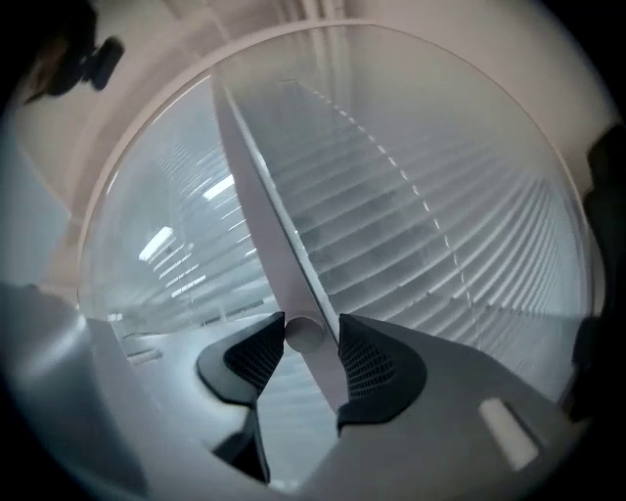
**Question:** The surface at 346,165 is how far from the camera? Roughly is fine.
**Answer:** ~6 in

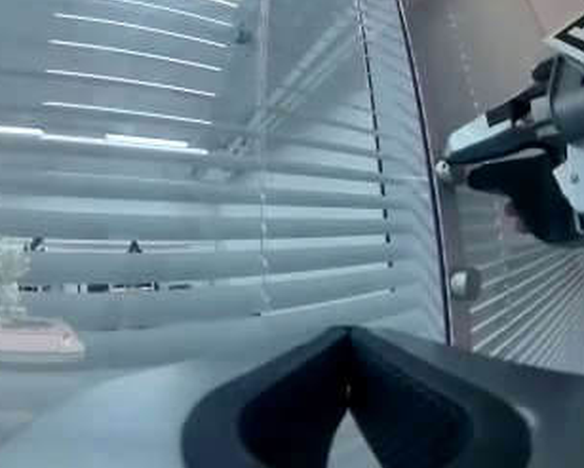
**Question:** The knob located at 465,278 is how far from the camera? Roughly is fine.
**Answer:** ~9 in

